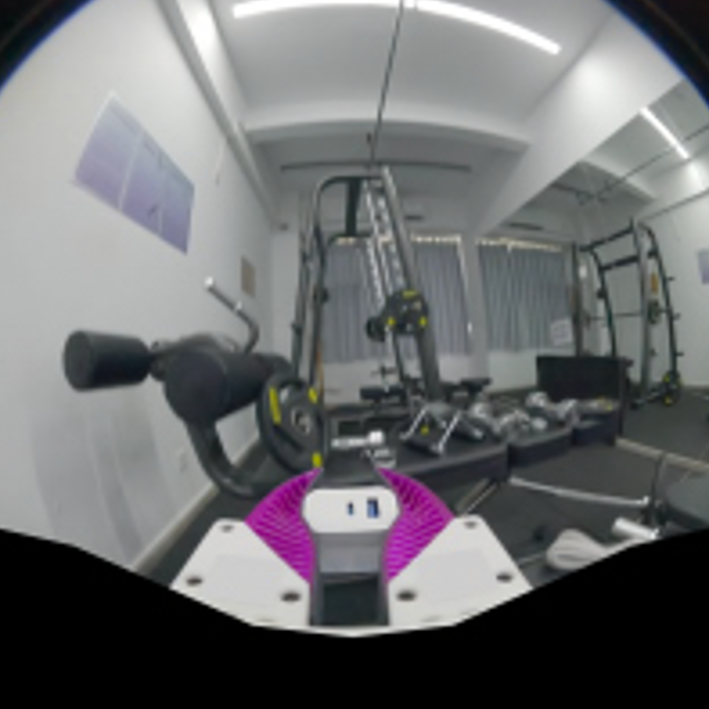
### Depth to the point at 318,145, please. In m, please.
2.886 metres

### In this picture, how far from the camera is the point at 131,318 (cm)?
104.2 centimetres

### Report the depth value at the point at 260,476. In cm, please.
70.5 centimetres

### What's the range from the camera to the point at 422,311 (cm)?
201.4 centimetres

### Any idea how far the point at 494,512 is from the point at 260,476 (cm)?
129.6 centimetres

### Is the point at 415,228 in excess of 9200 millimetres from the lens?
no

